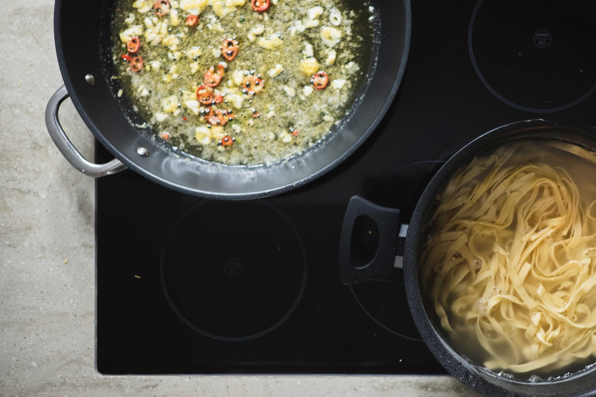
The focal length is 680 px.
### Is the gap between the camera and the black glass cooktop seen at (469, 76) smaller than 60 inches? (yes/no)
yes

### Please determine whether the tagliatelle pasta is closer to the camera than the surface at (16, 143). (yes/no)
yes

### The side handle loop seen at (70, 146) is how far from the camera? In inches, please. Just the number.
25.1

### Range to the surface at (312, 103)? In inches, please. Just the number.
26.8

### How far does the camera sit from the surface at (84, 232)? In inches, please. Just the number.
28.0

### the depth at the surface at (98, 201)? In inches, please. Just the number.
26.9

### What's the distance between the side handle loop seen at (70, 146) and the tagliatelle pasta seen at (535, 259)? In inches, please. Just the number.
17.6

